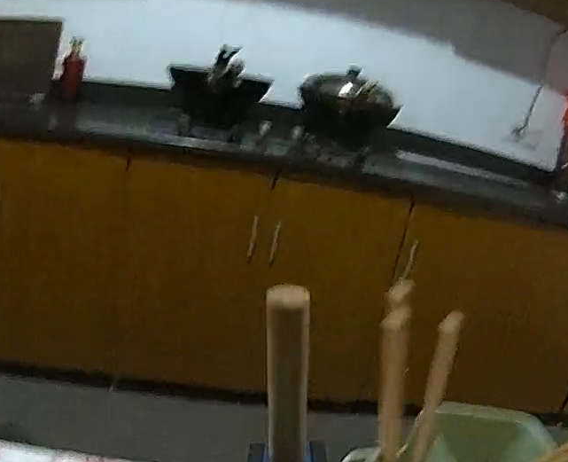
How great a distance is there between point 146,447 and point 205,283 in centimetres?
47.1

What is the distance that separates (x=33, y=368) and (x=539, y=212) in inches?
62.92

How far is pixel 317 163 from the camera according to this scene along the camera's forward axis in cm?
141.7

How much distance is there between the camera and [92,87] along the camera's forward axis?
181.0cm

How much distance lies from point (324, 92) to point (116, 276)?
0.794 m

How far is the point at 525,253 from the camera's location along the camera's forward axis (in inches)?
61.03

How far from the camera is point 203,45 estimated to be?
183.4 centimetres

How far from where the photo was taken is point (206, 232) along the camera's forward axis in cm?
143.4

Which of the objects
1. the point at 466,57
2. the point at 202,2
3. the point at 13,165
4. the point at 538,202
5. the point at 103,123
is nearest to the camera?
the point at 13,165

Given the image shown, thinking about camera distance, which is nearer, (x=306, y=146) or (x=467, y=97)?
(x=306, y=146)

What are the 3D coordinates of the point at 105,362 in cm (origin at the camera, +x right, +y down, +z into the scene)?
(-52.6, 37.1, 150.6)

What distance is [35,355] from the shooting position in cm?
147.7

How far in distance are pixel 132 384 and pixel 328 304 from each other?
638 millimetres

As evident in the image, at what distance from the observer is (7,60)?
1702 millimetres

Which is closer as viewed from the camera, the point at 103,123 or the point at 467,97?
the point at 103,123

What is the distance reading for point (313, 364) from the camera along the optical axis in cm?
157.7

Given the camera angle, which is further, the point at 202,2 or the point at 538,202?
the point at 202,2

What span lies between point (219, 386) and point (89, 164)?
2.431 ft

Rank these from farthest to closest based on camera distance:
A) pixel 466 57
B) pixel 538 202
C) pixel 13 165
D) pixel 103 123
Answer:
pixel 466 57, pixel 538 202, pixel 103 123, pixel 13 165

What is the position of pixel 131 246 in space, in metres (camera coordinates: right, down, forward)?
(-0.404, 0.035, 1.419)

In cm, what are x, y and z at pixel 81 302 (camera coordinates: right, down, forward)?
(-56.5, 18.7, 144.9)

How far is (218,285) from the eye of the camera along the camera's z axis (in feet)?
4.852

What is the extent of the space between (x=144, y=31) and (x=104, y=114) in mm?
416
